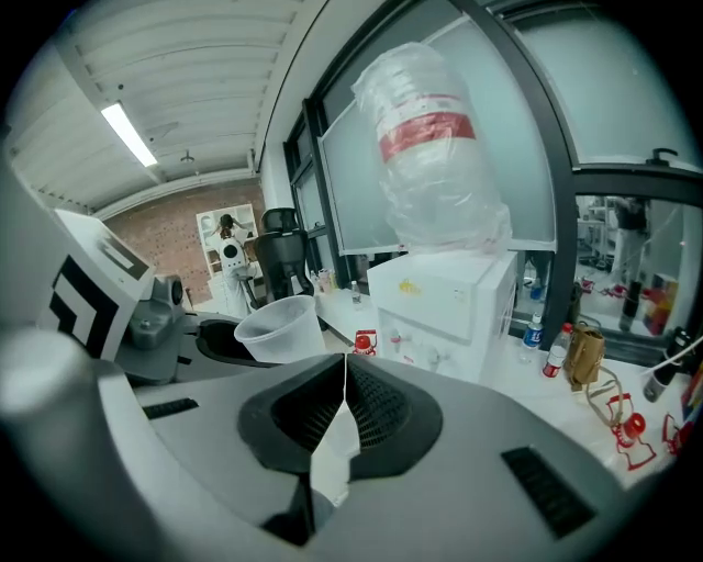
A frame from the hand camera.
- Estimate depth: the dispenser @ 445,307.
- 25.4 cm
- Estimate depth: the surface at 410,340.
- 36.2 cm
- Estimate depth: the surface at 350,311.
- 123.5 cm
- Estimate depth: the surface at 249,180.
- 261.5 cm
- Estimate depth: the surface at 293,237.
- 126.6 cm
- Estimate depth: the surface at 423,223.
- 30.2 cm
